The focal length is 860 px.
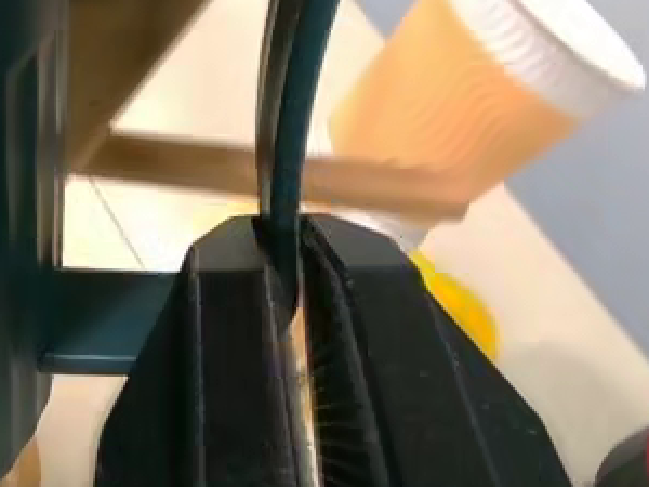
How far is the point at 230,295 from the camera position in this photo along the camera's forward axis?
7.6 centimetres

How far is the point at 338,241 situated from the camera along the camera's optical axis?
85 millimetres

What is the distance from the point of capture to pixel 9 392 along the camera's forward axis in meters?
0.095

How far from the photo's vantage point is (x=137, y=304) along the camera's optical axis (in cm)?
10.9

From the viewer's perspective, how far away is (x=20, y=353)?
0.307 feet

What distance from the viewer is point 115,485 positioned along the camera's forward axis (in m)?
0.061

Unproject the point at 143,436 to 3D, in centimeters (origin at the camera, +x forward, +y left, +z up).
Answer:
(6.4, 1.4, -1.5)

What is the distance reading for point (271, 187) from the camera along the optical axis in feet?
0.309

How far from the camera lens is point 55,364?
0.341 feet

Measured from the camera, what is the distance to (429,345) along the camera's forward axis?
7.2 centimetres
